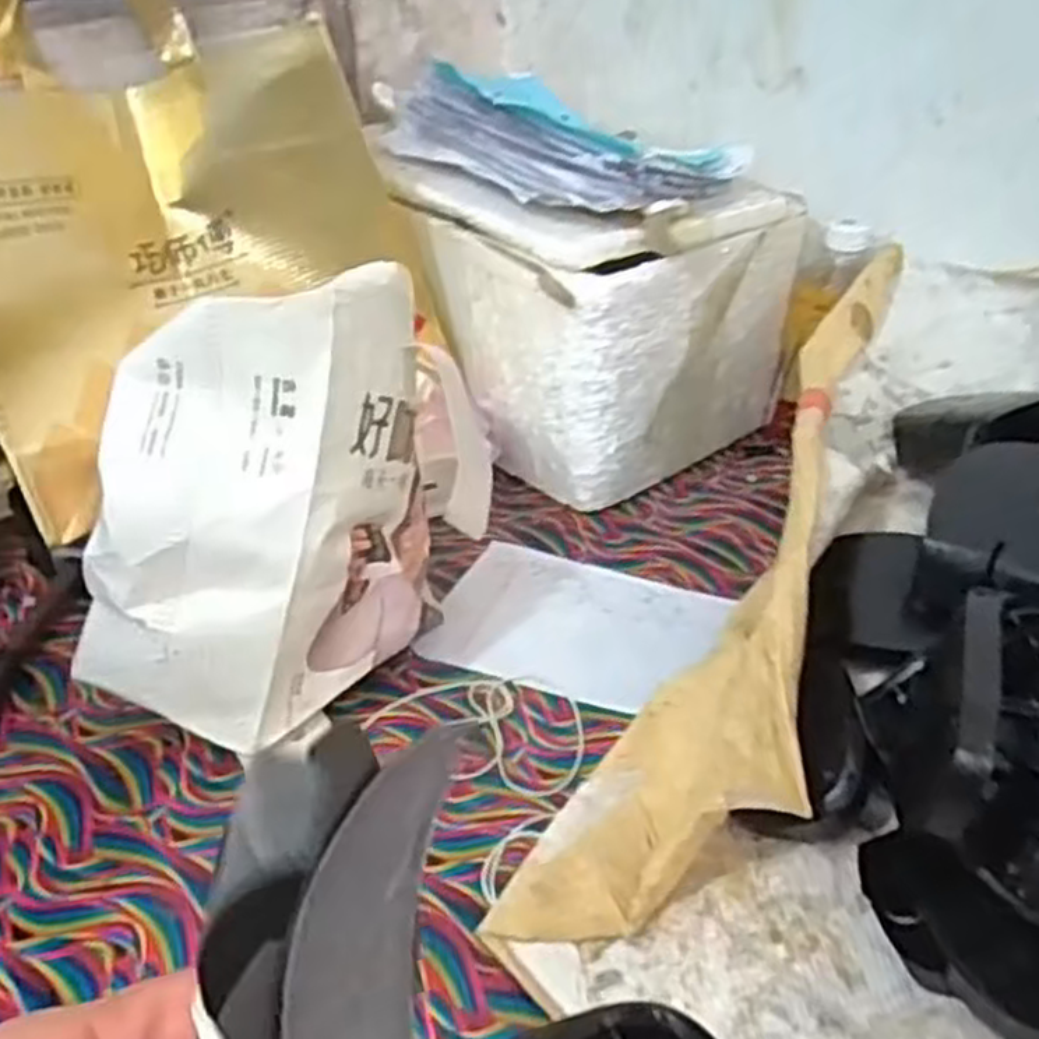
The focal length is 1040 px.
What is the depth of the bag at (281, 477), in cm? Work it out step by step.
Edge pixels: (251, 298), (251, 755)
Physical size ≈ 24.6 cm
Apparent size = 755 - 298 = 457 px
Distance from the camera = focal length · physical size / apparent size = 1040 · 24.6 / 457 = 56.0 cm
